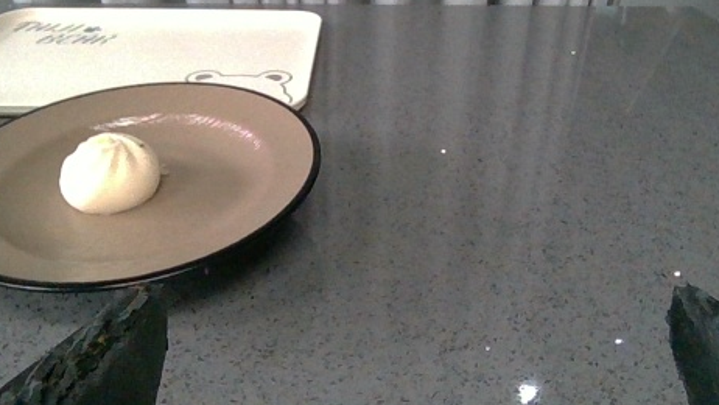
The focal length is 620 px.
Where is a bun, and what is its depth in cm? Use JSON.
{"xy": [112, 173], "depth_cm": 35.8}
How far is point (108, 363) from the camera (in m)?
0.08
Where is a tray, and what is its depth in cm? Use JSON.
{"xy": [42, 61], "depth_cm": 63.1}
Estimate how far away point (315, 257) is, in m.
0.37
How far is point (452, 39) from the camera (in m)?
0.71
